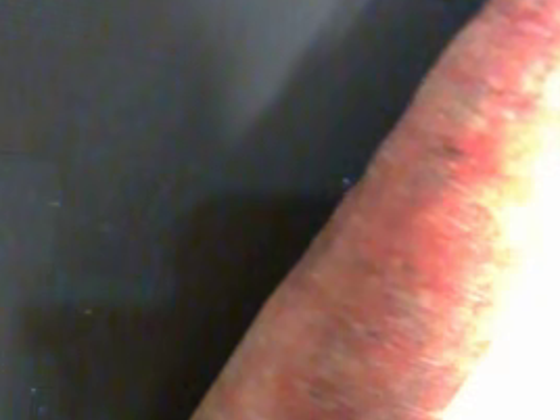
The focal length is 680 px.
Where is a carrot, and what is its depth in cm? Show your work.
Position in the image: (316, 418)
Edge pixels: (320, 236), (488, 338)
Apparent span = √((488 - 320)² + (338 - 236)²) = 197 px
Real span ≈ 2.0 cm
Depth = focal length · real span / apparent span = 680 · 2.0 / 197 = 6.9 cm
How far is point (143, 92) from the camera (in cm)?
7.2
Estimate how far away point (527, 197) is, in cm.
6.4
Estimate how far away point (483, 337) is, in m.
0.069
